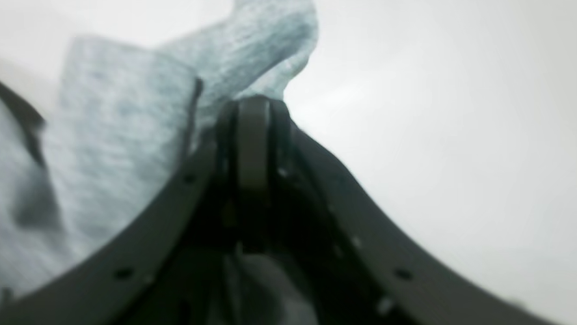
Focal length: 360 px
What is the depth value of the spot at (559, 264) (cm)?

12.5 centimeters, roughly.

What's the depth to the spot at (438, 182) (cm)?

Its depth is about 12.0 centimeters.

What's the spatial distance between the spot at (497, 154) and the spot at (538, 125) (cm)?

About 1.6 centimeters.

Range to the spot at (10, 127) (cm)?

Looks like 11.3 centimeters.

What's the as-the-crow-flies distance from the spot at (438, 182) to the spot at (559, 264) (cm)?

Just about 5.2 centimeters.

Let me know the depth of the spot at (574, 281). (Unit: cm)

Close to 12.6 centimeters.

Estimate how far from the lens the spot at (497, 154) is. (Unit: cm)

Around 12.0 centimeters.

